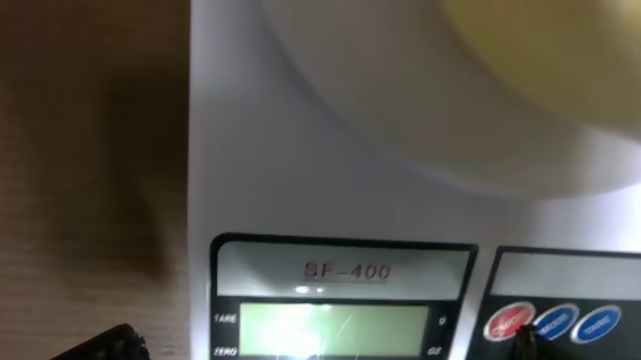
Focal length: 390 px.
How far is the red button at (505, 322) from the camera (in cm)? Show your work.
Actual span ≈ 1.6 cm
Endpoints: (487, 338), (529, 302)
Span in the image = √((529 - 487)² + (338 - 302)²) = 55 px
Distance = focal length · actual span / span in the image = 390 · 1.6 / 55 = 11.3 cm
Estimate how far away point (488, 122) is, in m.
0.083
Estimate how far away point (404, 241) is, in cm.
9.9
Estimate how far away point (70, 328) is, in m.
0.114
